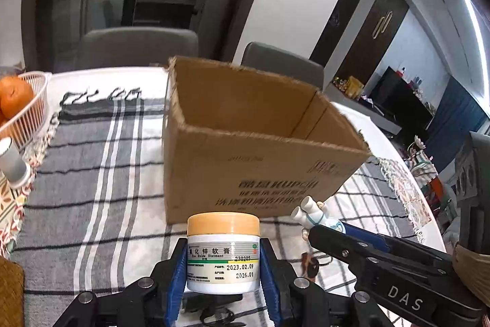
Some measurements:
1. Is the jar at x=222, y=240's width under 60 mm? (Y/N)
Y.
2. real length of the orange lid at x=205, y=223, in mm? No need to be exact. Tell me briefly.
close to 37 mm
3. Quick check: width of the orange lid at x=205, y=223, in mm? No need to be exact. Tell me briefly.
Around 10 mm across.
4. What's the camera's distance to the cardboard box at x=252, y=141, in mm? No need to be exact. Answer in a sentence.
The cardboard box at x=252, y=141 sits about 154 mm away.
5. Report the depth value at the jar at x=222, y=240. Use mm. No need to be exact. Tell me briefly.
Somewhere near 94 mm.
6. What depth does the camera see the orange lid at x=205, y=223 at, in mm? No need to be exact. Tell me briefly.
98 mm from the camera.
